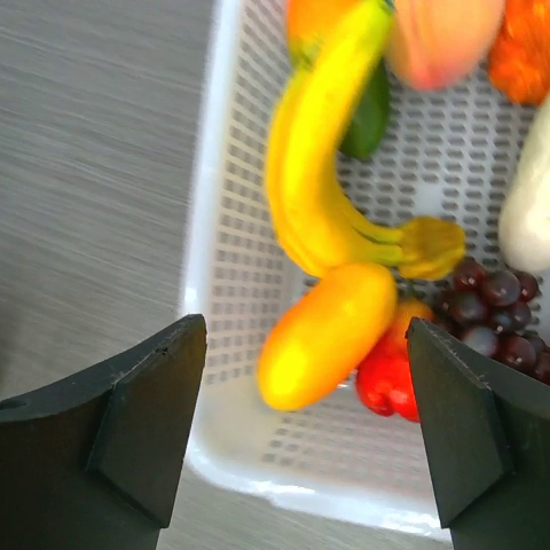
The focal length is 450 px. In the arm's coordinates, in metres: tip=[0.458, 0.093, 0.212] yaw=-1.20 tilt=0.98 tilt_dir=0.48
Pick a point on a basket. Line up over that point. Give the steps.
Basket: pixel (337, 461)
Where the gripper would land: (339, 323)
Offset right in the picture ~ -0.001 m
Offset up in the picture ~ -0.078 m
Picture right, in the arm's axes = (cos(yaw), sin(yaw)) = (cos(-1.20), sin(-1.20)) = (0.362, -0.932)
Picture up, in the arm's axes = (-sin(yaw), cos(yaw)) = (0.932, 0.362)
Move = offset right * picture right + offset up * picture up = -0.001 * (0.362, -0.932) + (-0.078) * (0.932, 0.362) = (-0.073, -0.027) m
New position = tip + move = (0.458, 0.093) + (-0.073, -0.027) = (0.385, 0.066) m
Distance to move = sqrt((-0.073)**2 + (-0.027)**2) = 0.078 m
Lined up already (within 0.02 m)? 0.078 >= 0.02, so no
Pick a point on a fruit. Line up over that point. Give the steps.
Fruit: pixel (500, 289)
Where the gripper would land: (339, 323)
Offset right in the picture ~ 0.090 m
Offset up in the picture ~ 0.019 m
Picture right, in the arm's axes = (cos(yaw), sin(yaw)) = (cos(-1.20), sin(-1.20)) = (0.362, -0.932)
Picture up, in the arm's axes = (-sin(yaw), cos(yaw)) = (0.932, 0.362)
Move = offset right * picture right + offset up * picture up = 0.090 * (0.362, -0.932) + 0.019 * (0.932, 0.362) = (0.050, -0.077) m
New position = tip + move = (0.458, 0.093) + (0.050, -0.077) = (0.508, 0.016) m
Distance to move = sqrt(0.050**2 + (-0.077)**2) = 0.092 m
Lined up already (within 0.02 m)? 0.092 >= 0.02, so no
